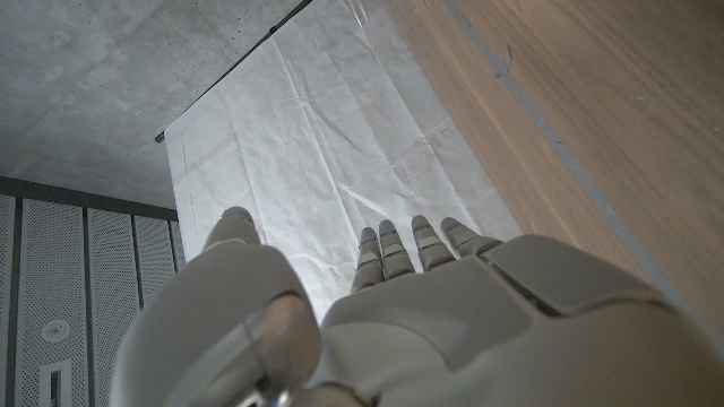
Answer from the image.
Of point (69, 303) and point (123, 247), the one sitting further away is point (123, 247).
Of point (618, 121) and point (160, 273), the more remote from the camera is point (160, 273).
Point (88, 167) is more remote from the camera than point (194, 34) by twenty-seven centimetres.
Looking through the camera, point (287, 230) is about sixty-eight centimetres away.
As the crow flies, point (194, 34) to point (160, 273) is one hundred nine centimetres.
